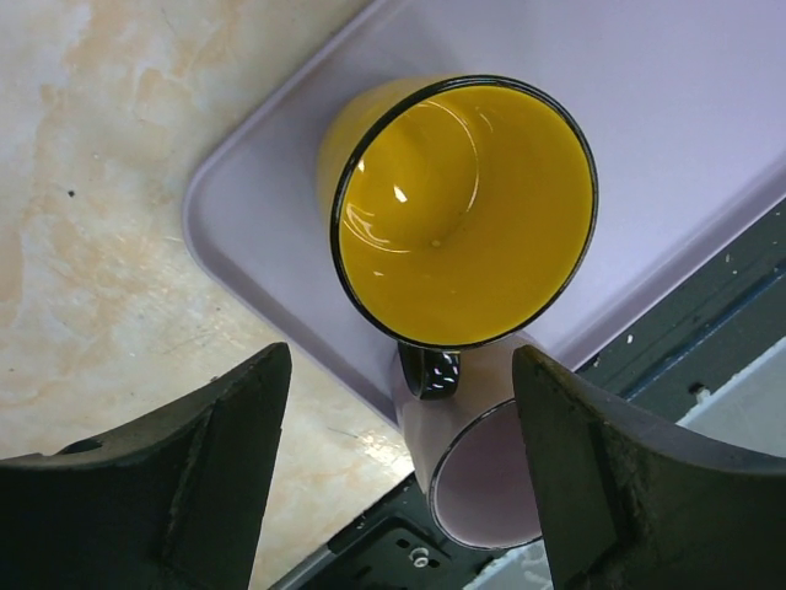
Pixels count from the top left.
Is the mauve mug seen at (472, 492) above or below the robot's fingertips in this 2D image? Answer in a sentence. In the 2D image, the mauve mug seen at (472, 492) is below the robot's fingertips.
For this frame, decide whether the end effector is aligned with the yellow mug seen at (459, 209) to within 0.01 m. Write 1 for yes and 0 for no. 0
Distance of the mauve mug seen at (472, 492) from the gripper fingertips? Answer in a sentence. From the fingertips, the distance to the mauve mug seen at (472, 492) comes to 0.120 m.
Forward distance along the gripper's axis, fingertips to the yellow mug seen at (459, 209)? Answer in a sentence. Moving straight along its axis, the tool tip reaches the level of the yellow mug seen at (459, 209) after 0.097 m.
